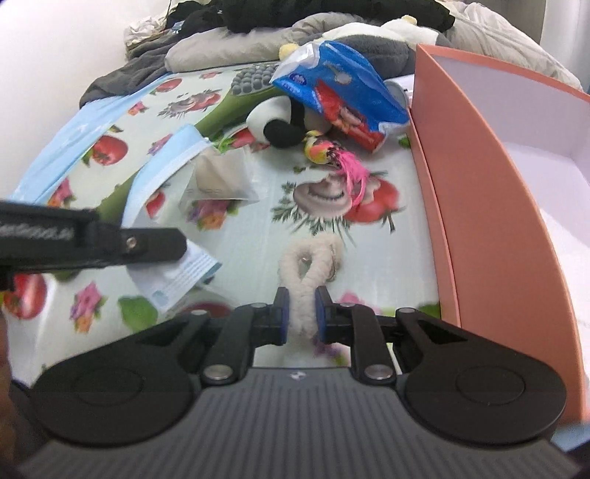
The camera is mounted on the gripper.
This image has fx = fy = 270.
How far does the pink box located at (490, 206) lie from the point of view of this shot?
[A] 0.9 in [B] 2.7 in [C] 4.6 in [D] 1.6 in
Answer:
C
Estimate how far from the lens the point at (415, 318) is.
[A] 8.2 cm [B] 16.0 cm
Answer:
A
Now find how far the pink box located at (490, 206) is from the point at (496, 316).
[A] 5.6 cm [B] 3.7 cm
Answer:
A
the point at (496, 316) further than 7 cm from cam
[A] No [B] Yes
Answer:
B
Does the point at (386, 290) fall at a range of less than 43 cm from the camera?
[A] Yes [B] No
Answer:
A
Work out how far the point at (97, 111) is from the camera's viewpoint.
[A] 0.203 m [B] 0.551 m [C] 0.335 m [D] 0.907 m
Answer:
B
